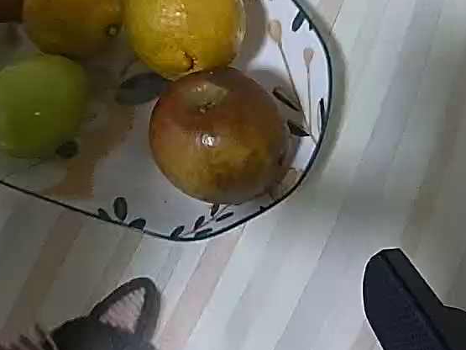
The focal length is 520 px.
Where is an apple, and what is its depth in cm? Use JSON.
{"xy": [218, 129], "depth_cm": 22.6}
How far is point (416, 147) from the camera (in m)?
0.274
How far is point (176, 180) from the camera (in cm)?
23.5
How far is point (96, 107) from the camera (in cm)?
30.0
